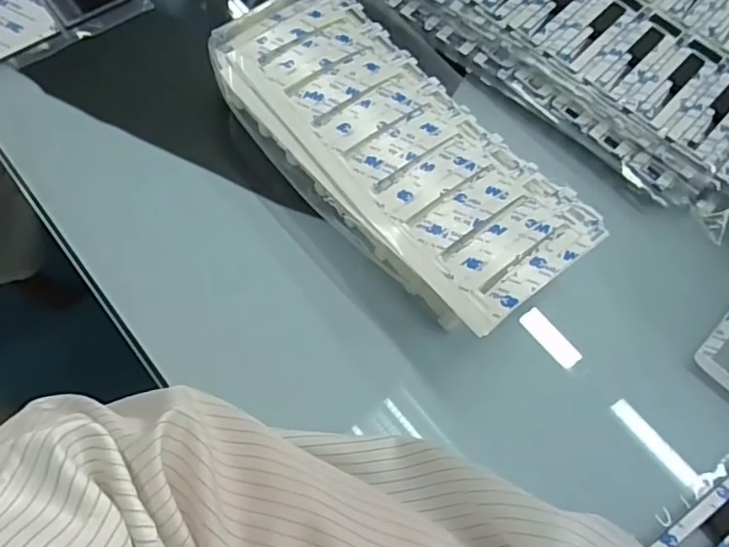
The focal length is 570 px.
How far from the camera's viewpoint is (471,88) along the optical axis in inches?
16.11

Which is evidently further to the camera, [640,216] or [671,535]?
[640,216]

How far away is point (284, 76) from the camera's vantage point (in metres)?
0.361

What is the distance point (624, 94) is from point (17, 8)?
1.399 feet

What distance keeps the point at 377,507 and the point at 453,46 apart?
31.6 centimetres

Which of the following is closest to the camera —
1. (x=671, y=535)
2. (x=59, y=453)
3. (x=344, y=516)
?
(x=59, y=453)

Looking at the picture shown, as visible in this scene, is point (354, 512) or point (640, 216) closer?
point (354, 512)

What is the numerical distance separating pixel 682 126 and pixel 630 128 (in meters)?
0.032

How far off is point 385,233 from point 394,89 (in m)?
0.102

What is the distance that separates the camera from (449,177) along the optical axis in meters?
0.338

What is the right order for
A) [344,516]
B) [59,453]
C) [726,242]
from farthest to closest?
1. [726,242]
2. [344,516]
3. [59,453]

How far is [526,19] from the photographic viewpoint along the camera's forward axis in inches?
15.90

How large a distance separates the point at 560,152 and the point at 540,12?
0.101 meters

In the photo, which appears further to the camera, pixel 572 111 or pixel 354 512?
pixel 572 111

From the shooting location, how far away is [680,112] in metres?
0.378

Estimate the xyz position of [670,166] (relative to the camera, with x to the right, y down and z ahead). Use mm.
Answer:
(197, -69, 368)

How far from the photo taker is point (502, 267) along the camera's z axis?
1.004ft

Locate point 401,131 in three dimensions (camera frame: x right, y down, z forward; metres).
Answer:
(0.023, -0.086, 0.350)

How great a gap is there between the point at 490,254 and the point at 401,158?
0.081 m

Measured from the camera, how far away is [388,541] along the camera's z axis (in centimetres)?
22.9

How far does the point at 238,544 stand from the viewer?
222mm

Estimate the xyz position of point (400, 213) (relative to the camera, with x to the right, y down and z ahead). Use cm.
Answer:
(2.1, -3.4, 32.8)

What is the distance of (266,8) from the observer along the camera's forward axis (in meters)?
0.383
